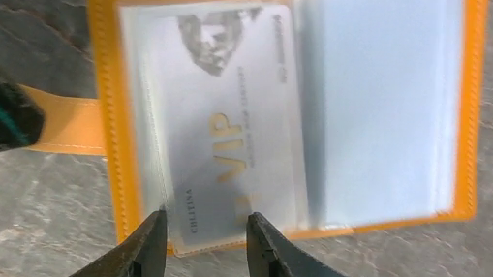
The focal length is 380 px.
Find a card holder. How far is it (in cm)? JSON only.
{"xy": [313, 105], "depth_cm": 15.2}
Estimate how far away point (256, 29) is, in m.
0.14
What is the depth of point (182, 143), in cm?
14.5
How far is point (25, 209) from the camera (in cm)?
14.9
